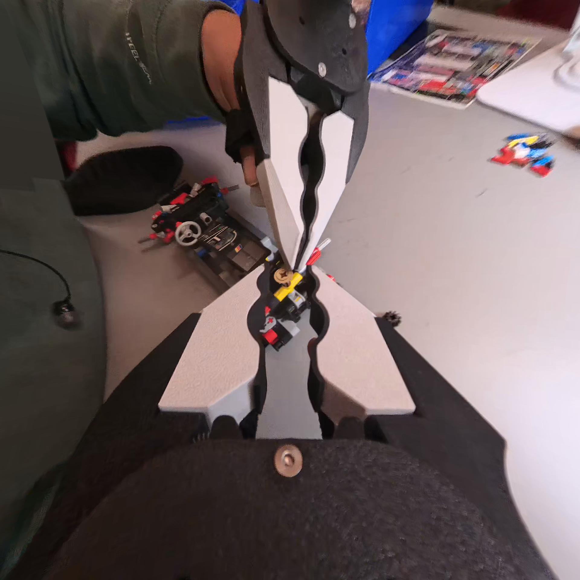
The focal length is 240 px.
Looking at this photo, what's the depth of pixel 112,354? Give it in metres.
0.226
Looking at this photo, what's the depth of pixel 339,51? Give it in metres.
0.144
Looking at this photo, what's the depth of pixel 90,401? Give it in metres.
0.191
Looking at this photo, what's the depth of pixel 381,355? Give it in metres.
0.078
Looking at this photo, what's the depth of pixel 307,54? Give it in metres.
0.133
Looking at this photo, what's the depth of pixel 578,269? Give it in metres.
0.190
